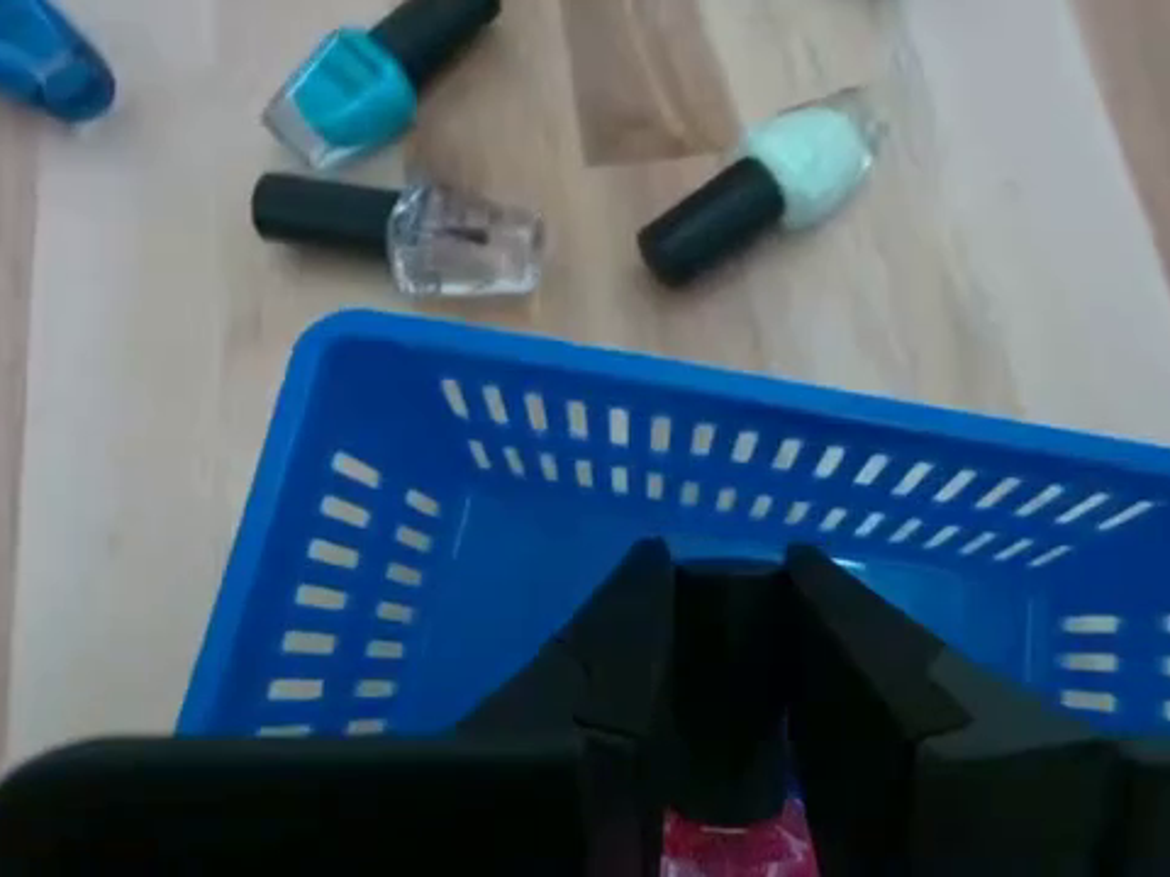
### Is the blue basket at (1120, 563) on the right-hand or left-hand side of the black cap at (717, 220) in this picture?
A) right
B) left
A) right

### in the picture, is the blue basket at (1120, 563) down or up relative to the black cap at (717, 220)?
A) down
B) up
A) down

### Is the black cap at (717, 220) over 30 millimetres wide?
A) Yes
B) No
B) No

